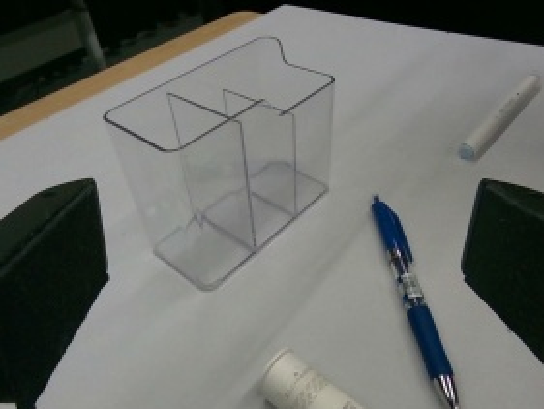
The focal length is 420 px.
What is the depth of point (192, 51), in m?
0.534
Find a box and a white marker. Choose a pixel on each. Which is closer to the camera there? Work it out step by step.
Box: at (227, 200), depth ≈ 22.7 cm
White marker: at (500, 117), depth ≈ 34.6 cm
Comparison: 22.7 < 34.6
Closer to the camera: box
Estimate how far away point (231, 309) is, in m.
0.245
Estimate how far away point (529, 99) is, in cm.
37.6
